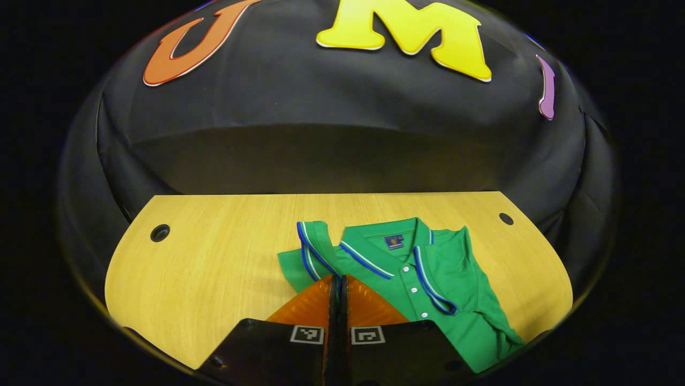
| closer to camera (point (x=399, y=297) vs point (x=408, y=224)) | point (x=399, y=297) |
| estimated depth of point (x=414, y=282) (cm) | 18 |
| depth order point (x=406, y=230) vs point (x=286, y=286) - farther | point (x=406, y=230) |
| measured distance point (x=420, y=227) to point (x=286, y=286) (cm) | 23 |
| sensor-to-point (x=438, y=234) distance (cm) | 25 |
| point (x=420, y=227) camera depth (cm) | 26 |
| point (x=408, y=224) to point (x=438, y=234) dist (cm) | 6 |
